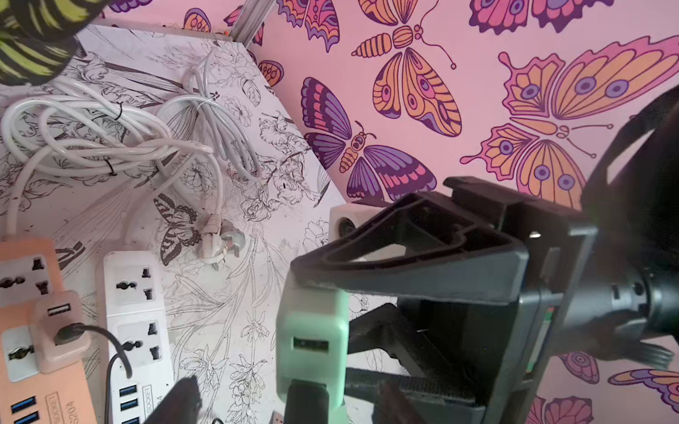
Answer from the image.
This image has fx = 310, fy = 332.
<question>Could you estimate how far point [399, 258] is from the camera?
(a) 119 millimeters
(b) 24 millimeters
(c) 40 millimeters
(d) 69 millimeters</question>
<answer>(a)</answer>
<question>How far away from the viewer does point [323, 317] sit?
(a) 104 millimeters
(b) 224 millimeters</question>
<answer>(a)</answer>
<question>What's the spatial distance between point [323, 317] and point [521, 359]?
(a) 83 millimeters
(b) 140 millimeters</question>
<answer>(a)</answer>
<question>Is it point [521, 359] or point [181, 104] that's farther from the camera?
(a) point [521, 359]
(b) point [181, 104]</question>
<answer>(b)</answer>
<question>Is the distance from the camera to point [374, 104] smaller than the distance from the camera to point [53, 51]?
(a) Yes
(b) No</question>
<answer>(b)</answer>
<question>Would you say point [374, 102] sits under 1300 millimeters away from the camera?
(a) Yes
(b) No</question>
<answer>(a)</answer>
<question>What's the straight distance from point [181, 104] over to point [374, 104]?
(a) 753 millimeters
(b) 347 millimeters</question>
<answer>(b)</answer>
